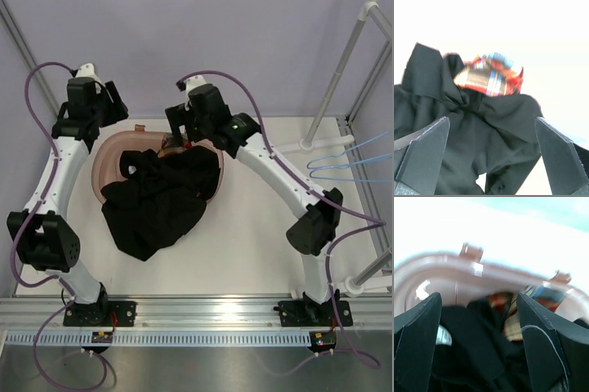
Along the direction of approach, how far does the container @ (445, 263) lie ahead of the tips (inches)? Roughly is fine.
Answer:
6 in
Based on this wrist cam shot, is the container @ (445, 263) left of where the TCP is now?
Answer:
yes
